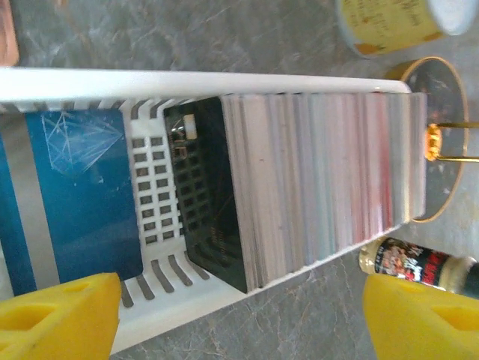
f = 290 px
- Suppose the frame gets spun around a half turn. Would the blue card located at (83, 195) then be to the right or left of the dark card located at (210, 203)?
a) right
b) left
- a)
- If I poke the left side of the dark card located at (210, 203), as seen in the image, does it move closer to the blue card located at (83, 195)?
a) no
b) yes
- a)
